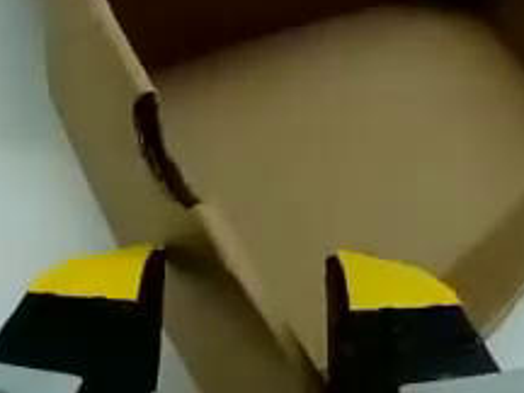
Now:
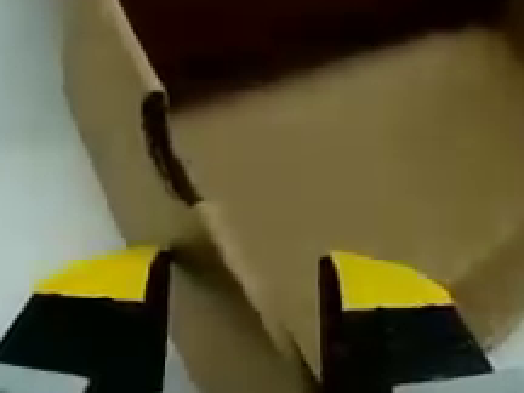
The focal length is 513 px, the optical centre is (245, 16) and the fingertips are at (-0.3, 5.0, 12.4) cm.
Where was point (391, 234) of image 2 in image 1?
[380, 218]
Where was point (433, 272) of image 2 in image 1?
[435, 269]
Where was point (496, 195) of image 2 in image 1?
[479, 180]
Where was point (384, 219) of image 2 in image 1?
[378, 197]
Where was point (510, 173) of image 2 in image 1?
[493, 158]
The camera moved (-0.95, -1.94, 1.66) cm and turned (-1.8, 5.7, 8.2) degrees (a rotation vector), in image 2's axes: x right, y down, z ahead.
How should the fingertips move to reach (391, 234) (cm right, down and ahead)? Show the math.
Same point in image 1: (380, 218)
Lens distortion: too large to triangulate
Estimated depth ≈ 18.5 cm
Right of the camera ≈ 5.8 cm
Down from the camera ≈ 8.6 cm
Offset = (right, down, depth) − fingertips = (5.8, 8.6, 18.5) − (-0.3, 5.0, 12.4) = (6.1, 3.6, 6.1) cm
Would the fingertips close on that exact spot? no
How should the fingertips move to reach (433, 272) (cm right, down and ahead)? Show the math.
Same point in image 1: (435, 269)
Lens distortion: too large to triangulate
Estimated depth ≈ 17.4 cm
Right of the camera ≈ 7.4 cm
Down from the camera ≈ 10.1 cm
Offset = (right, down, depth) − fingertips = (7.4, 10.1, 17.4) − (-0.3, 5.0, 12.4) = (7.7, 5.1, 5.0) cm
Would the fingertips close on that exact spot? no
